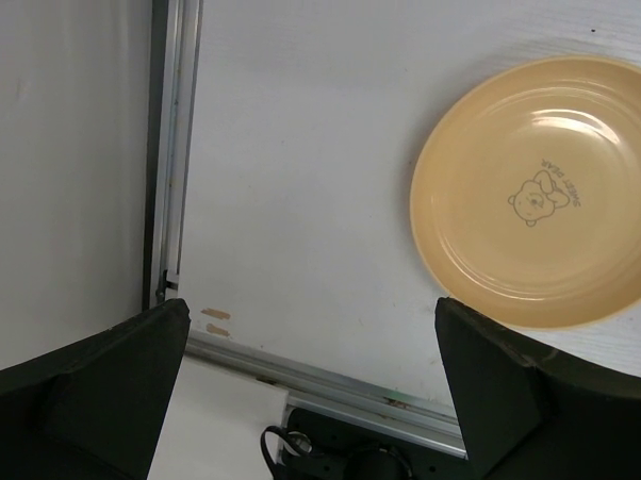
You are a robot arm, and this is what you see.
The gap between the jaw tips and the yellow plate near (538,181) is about 25 cm.
